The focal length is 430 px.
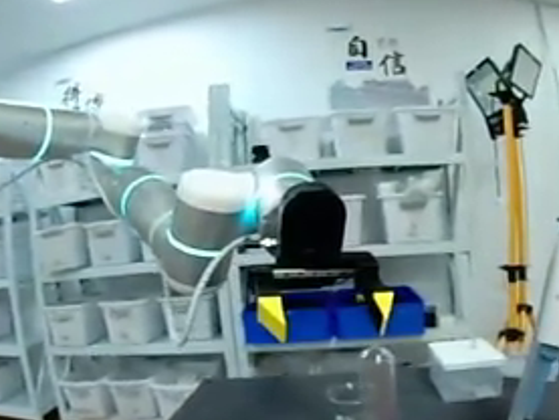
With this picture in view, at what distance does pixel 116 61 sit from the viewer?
2759 millimetres

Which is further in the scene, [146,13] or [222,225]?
[146,13]

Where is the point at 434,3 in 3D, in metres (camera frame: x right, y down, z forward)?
(0.945, -1.415, 2.453)

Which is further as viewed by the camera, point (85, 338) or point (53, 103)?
point (53, 103)

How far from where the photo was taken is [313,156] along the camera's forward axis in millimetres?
2073

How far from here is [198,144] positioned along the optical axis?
2.378 meters

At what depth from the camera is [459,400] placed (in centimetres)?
56.6

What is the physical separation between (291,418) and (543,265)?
2256 millimetres

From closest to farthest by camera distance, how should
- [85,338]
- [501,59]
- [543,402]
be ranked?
[543,402] < [85,338] < [501,59]

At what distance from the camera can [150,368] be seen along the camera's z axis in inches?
90.45

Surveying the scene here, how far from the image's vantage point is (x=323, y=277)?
1.415 feet

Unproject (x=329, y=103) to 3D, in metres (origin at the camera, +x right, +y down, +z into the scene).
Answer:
(0.285, -0.643, 2.504)

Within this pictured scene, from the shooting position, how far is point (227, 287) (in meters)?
1.998

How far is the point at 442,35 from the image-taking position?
95.74 inches

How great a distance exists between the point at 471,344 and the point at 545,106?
7.596 feet

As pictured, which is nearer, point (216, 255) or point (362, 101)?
point (216, 255)

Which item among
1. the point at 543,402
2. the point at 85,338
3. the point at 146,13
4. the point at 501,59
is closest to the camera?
the point at 543,402

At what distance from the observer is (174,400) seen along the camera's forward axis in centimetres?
196.8

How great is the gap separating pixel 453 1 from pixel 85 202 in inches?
103.81

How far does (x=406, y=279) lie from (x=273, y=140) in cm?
111.0

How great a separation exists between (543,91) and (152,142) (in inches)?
92.73

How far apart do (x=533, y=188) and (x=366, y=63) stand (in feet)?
4.167

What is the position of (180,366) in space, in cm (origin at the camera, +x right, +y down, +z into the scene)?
(-58.1, 85.8, 225.9)
